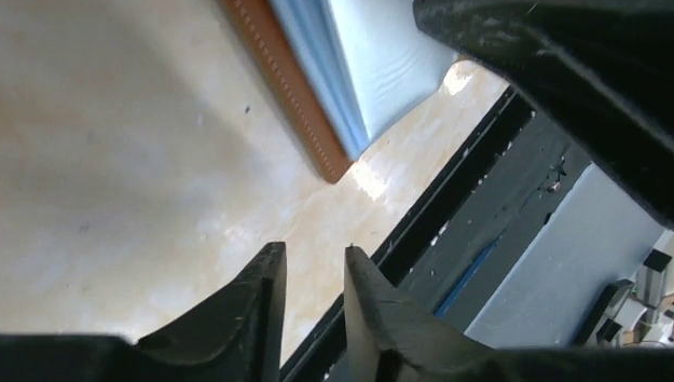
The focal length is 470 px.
**Estimate the real-world distance between the spot at pixel 609,290 and the spot at pixel 67,70.**
It's about 65.6 cm.

**Camera-to-spot at pixel 352,222 range?**
Somewhere near 22.4 cm.

**Verify: the spot at pixel 253,292 has smaller depth from the camera than the spot at pixel 67,70. (Y/N)**
Y

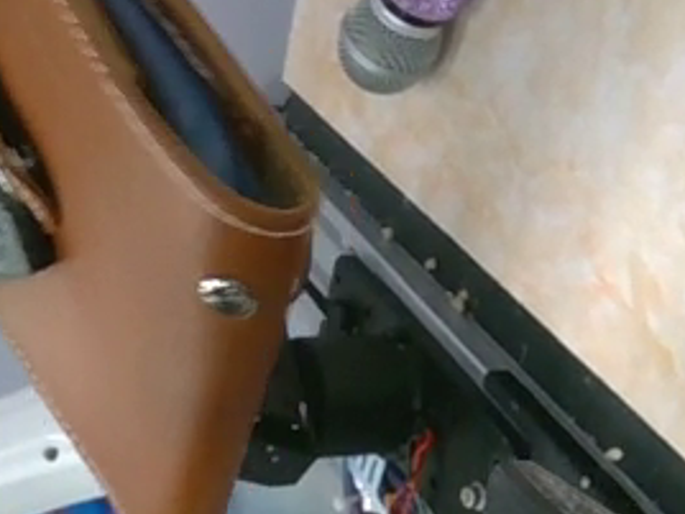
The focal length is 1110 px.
**Estimate the real-world distance between the spot at pixel 325,292 and the spot at pixel 21,264.**
It's about 50.1 cm.

**Camera-to-spot at pixel 21,264 range?**
Somewhere near 17.5 cm.

**Verify: the spot at pixel 287,154 has smaller depth from the camera than the spot at pixel 325,292. (Y/N)**
Y

